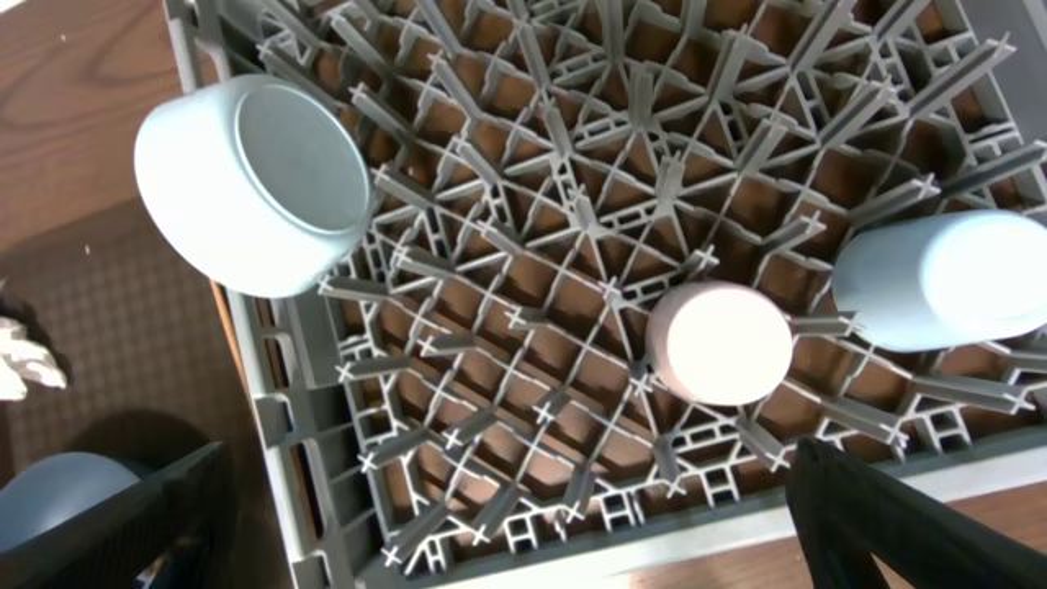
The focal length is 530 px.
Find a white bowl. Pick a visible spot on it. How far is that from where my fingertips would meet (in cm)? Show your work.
Where the fingertips would meet: pixel (517, 486), depth ~ 9.5 cm
White bowl: pixel (249, 162), depth ~ 23.9 cm
Forward = object depth - fingertip depth = 23.9 - 9.5 = 14.4 cm
Right of the fingertips ~ -12.1 cm
Down from the fingertips ~ -9.3 cm
Distance = sqrt(forward**2 + right**2 + down**2) = sqrt(14.4**2 + (-12.1)**2 + (-9.3)**2) = 21.0 cm
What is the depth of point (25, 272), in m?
0.476
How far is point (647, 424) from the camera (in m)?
0.354
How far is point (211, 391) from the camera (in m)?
0.426
